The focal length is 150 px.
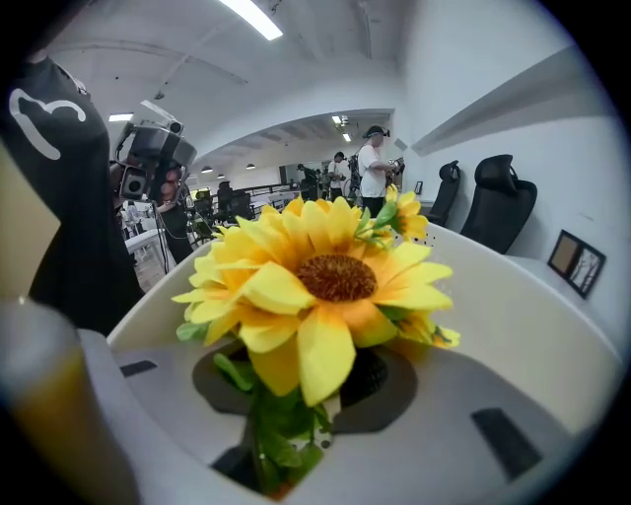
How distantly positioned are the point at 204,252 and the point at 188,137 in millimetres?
5212

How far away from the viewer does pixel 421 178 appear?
5.597 ft

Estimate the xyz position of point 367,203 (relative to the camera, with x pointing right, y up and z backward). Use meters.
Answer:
(0.767, 0.635, -1.872)

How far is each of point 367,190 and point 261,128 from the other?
2320 mm

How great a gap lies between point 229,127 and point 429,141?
3620mm

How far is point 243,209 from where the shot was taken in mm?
3155

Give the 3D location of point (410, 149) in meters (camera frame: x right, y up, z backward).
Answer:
(1.496, 1.512, -1.710)

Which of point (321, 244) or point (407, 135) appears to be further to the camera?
point (407, 135)

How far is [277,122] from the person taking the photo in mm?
2158

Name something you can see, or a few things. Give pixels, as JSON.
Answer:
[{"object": "big bloom", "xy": [335, 276]}]

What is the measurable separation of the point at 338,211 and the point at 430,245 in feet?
0.379

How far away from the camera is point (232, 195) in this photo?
3.006m

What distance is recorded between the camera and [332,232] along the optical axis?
3.88 inches

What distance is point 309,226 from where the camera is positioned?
0.098 m

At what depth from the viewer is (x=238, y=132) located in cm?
244.1

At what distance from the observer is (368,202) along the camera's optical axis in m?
1.858
